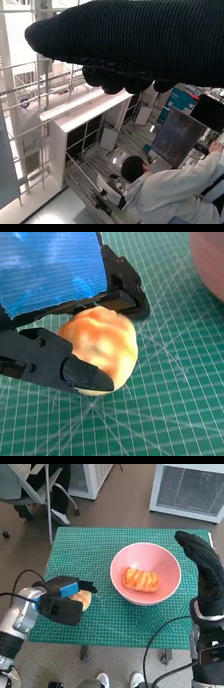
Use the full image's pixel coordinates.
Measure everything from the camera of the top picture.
camera-to-point 168,16 distance (millimetres) = 57
camera range to point 130,32 (millimetres) = 62
the glove at 151,42 camera range (millimetres) = 60
point 168,16 / the glove at 151,42 distance (millimetres) = 9
proximity winner point 150,34 vs point 134,199 = point 150,34
distance from camera to point 43,35 (millimetres) = 79
measured depth of point 116,23 (millimetres) = 63
distance from camera to point 200,34 (millimetres) = 54
